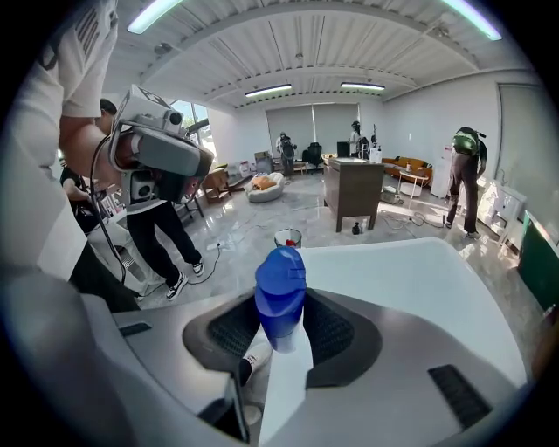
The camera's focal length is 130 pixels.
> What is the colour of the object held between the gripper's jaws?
Blue
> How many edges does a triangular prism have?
A triangular prism has nine edges.
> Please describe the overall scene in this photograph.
The photograph presents a wide, fisheye view of a bright indoor workspace with a white ribbed ceiling, strip lights and a glossy grey floor. A gripper holds an item above a white surface in the foreground. Several people, a desk-like cabinet, seating and assorted equipment are visible around the room.
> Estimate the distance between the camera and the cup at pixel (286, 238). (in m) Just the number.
1.21
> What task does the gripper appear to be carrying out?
Grasping and moving an object
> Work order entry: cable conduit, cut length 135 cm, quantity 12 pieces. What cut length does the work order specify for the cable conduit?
The work order specifies a cut length of 135 cm.
